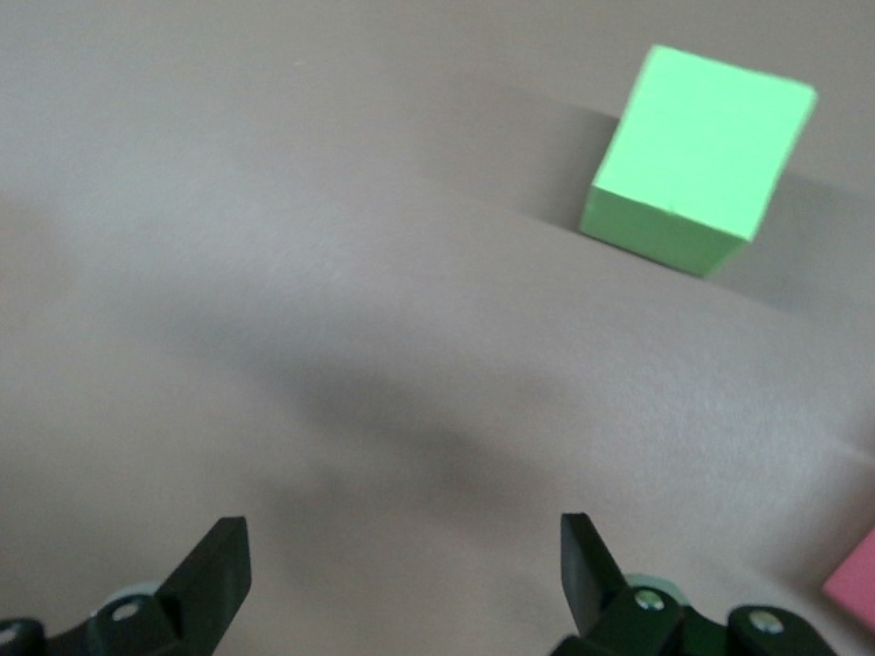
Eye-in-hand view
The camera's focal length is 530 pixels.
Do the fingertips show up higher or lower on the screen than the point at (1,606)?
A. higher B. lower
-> A.
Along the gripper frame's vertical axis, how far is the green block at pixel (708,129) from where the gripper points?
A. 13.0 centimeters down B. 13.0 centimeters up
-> B.
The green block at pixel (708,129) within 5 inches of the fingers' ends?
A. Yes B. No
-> B.
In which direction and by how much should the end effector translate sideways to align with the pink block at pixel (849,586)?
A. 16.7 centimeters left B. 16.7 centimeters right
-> B.
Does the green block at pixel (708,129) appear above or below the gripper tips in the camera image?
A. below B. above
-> B.
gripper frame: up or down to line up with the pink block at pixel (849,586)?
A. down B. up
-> A.
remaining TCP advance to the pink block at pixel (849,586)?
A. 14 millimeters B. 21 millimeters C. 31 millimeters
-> C.
